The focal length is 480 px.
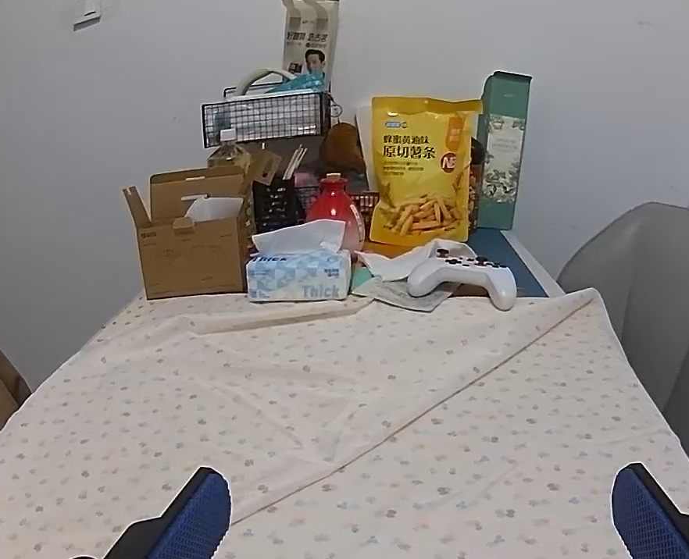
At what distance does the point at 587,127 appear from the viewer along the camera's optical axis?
38.75 inches

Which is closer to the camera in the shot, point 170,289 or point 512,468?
point 512,468

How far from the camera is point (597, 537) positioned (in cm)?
26.6

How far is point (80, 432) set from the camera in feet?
1.311

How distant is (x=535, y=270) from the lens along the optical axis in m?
0.776

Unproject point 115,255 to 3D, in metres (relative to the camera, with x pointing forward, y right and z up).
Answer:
(1.201, -0.624, 0.078)

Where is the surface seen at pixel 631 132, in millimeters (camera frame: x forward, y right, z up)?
(972, 670, 378)

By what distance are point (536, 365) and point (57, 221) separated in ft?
4.177

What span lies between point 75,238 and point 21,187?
259mm

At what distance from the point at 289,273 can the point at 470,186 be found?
0.474 metres

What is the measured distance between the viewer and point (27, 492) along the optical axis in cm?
32.1

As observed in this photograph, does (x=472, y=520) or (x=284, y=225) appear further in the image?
(x=284, y=225)

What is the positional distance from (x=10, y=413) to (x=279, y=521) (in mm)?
445

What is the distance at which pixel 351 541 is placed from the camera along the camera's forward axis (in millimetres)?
290

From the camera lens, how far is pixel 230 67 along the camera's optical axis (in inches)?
39.74

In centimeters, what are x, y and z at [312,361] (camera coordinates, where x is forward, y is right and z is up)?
(50.8, -3.4, -8.7)

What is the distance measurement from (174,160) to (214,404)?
819 mm

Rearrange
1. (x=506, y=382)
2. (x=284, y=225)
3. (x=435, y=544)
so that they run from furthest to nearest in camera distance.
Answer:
(x=284, y=225) > (x=506, y=382) > (x=435, y=544)

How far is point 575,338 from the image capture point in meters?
0.541

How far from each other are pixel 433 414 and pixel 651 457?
8.09 inches

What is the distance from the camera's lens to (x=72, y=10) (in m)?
0.980

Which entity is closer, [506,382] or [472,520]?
[472,520]

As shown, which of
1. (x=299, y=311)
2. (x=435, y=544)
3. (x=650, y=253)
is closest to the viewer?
(x=435, y=544)
